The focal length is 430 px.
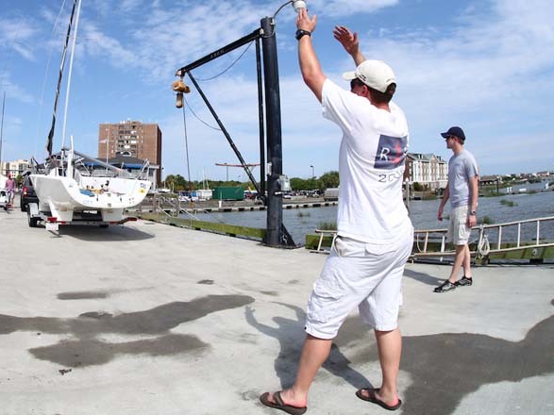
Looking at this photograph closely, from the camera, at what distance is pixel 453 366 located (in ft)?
9.73

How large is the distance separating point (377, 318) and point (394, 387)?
0.40m

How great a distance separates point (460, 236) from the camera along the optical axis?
5121mm

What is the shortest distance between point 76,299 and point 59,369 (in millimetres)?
1964

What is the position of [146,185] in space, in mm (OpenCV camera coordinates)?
(-3035, -517, 10127)

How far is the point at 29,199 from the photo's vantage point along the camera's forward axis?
53.9 feet

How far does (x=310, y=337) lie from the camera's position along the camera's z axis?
2373 millimetres

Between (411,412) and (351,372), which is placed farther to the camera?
(351,372)

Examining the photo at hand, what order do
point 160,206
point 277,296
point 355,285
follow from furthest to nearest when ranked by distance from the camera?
1. point 160,206
2. point 277,296
3. point 355,285

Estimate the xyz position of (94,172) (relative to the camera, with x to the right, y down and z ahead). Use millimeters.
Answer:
(-4813, -936, 11517)

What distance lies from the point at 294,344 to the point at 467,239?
9.19 ft

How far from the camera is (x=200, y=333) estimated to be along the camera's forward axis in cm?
367

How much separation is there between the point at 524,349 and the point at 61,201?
30.3ft

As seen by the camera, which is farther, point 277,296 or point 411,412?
point 277,296

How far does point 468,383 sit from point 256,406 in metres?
1.37

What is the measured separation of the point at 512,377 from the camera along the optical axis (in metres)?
2.78

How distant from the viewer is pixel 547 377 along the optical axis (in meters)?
2.74

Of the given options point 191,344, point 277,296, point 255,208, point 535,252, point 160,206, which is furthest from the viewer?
point 255,208

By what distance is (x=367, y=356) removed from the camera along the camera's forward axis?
3208 millimetres

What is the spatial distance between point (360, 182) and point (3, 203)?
67.0ft

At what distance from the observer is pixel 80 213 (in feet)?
33.8

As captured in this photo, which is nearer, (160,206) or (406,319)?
(406,319)

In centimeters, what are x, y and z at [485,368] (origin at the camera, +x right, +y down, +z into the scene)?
(143, 111, 293)
